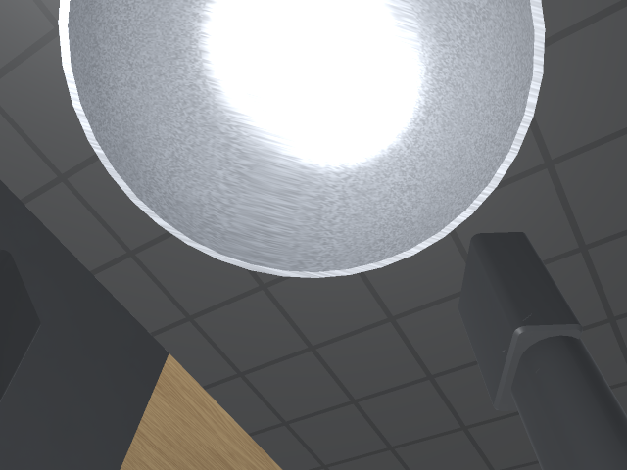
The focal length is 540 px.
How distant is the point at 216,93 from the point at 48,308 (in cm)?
56.4

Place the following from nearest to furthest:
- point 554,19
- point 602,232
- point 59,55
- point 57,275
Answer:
point 554,19 < point 59,55 < point 602,232 < point 57,275

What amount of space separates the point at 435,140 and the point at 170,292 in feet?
0.545

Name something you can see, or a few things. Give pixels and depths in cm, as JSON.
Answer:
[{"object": "bowl", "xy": [305, 118], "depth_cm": 23.1}]

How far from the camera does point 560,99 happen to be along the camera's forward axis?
0.726 ft

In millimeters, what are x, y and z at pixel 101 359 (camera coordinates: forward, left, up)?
(725, 284, -167)

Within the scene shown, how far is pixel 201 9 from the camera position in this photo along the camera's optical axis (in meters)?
0.208

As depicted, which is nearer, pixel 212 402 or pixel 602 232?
pixel 602 232

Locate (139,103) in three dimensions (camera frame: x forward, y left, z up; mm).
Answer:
(211, 68, 51)

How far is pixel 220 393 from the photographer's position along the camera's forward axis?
340 millimetres

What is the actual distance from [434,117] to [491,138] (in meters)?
0.029

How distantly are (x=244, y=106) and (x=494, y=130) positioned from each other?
102 mm

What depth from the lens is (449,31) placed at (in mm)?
198

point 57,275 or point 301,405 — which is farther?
point 57,275

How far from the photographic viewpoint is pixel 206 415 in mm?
1627

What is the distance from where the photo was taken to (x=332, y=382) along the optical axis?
1.070 feet

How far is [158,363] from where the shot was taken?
2.683 feet

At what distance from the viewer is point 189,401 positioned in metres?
1.599
